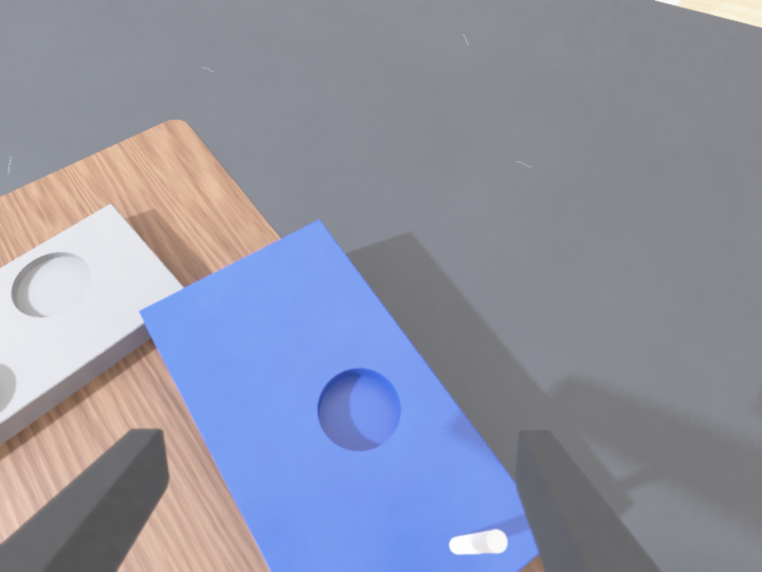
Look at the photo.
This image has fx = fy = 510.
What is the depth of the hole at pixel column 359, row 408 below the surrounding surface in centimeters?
1 centimeter.

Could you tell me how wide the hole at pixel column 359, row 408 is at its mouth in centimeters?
3 centimeters.

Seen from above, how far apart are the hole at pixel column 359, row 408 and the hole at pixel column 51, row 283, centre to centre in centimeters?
15 centimeters.

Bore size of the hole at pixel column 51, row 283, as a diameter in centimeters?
3 centimeters.

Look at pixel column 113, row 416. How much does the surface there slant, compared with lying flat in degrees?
0°.

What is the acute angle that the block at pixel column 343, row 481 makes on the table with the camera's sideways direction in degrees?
56°.

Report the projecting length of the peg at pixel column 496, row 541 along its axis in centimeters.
5 centimeters.

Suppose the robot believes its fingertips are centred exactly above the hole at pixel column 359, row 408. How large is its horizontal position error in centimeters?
3 centimeters.

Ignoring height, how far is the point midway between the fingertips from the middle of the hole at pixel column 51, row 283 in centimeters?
16 centimeters.

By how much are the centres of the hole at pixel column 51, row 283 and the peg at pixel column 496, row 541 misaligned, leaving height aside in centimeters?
20 centimeters.

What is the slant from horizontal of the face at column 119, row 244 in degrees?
0°.

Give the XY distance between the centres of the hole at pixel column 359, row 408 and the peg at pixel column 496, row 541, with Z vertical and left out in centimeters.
5 centimeters.

